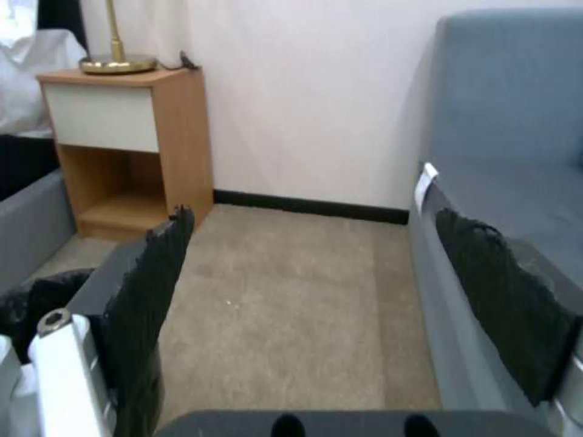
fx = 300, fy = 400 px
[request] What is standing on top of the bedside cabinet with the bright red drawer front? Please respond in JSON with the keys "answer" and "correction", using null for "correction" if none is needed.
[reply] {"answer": "A lamp with a brass-coloured base", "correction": "The drawer front of the cabinet is off-white, not bright red."}
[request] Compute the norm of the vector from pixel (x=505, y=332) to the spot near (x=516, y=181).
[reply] 77.4 centimetres
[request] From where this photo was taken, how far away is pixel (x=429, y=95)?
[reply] 94.9 centimetres
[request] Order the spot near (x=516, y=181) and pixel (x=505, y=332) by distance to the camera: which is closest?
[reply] Pixel (x=505, y=332)
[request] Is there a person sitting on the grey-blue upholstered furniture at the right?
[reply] No, nobody is sitting on it.
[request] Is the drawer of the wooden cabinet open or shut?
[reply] The drawer of the wooden cabinet is shut.
